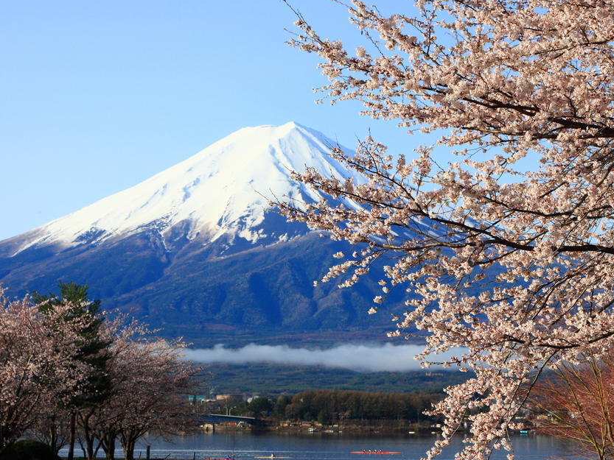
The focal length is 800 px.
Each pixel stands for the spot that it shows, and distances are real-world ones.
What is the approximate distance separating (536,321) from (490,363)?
2.61 ft

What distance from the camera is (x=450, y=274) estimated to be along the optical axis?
803 centimetres

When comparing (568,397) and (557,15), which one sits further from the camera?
(568,397)

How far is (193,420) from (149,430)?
3.47 meters

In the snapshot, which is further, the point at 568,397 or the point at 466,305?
the point at 568,397

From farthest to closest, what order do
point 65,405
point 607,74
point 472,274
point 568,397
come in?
point 65,405 → point 568,397 → point 472,274 → point 607,74

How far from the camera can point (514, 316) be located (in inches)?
309

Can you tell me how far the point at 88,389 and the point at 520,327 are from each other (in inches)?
1438

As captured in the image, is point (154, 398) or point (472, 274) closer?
point (472, 274)

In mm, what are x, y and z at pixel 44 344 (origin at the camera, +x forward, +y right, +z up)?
(35794, -11877, -5171)

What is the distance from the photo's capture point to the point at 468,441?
8366 millimetres

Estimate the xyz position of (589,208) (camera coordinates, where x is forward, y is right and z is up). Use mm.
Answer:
(7126, 2515, 190)

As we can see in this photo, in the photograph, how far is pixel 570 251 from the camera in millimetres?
7510

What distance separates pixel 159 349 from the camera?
61500 millimetres

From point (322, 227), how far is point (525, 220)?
2.08 meters

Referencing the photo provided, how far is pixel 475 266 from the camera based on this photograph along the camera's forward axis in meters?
7.93

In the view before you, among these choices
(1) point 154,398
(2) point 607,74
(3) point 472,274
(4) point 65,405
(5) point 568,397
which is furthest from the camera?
(1) point 154,398

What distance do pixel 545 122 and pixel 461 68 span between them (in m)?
0.88

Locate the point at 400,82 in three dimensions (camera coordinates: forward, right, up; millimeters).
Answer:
(7675, 900, 1418)

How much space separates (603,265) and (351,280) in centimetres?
270

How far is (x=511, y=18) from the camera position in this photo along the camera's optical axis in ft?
26.3

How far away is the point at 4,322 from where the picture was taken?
3465 centimetres

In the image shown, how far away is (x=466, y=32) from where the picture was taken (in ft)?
26.5
